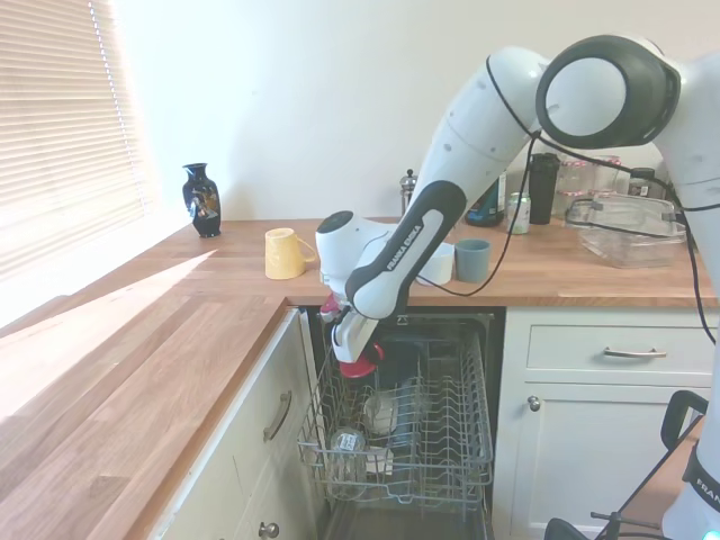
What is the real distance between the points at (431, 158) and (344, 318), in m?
0.34
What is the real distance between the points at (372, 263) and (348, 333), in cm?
18.7
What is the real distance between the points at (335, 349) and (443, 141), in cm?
42.0
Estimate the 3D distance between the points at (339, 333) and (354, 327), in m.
0.04
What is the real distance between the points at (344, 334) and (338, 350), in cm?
4.2
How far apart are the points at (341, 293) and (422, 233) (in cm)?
24.1
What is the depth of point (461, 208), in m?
0.59
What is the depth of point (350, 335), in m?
0.81
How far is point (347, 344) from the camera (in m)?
0.80
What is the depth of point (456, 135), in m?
0.57
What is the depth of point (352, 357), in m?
0.82
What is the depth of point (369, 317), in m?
0.87
